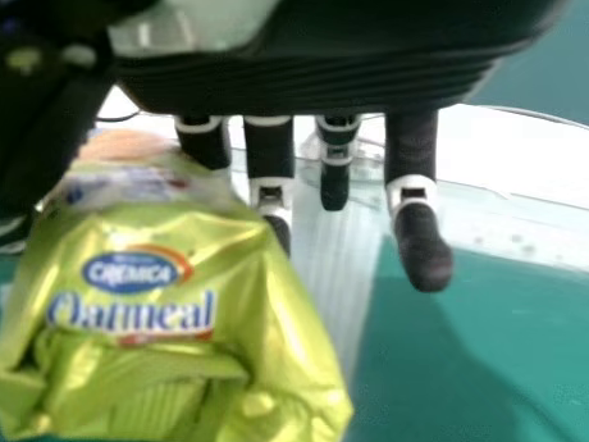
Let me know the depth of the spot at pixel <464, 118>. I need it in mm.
592 mm or so.
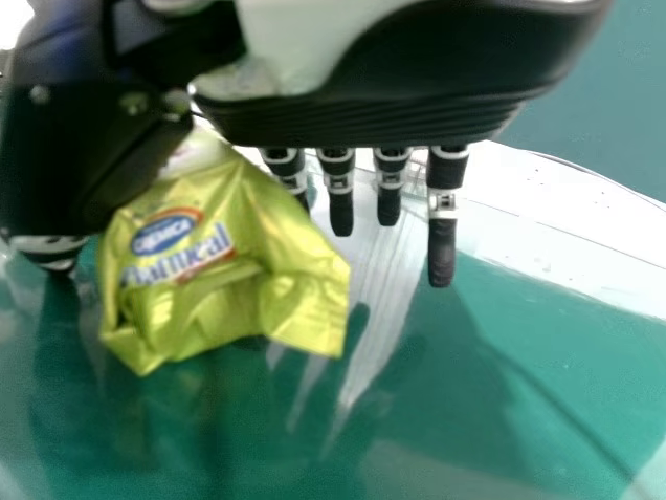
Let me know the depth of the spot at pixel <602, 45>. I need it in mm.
495 mm or so.
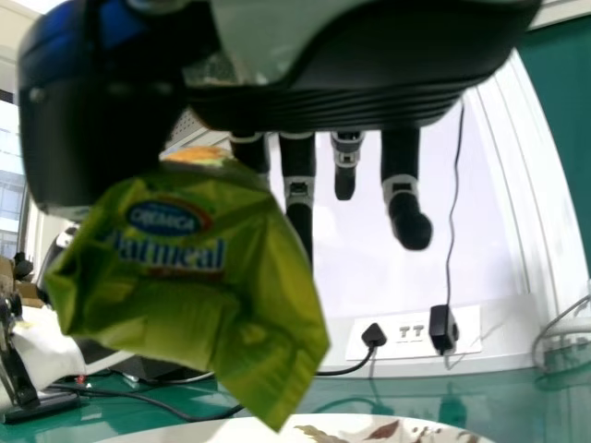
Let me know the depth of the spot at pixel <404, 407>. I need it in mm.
341 mm or so.
